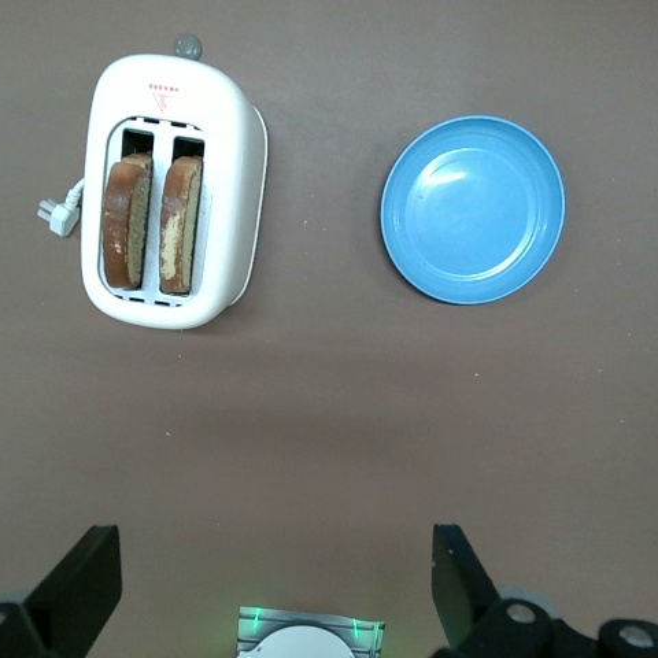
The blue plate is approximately 0.20 metres in width.
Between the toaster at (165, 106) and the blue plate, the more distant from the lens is the blue plate.
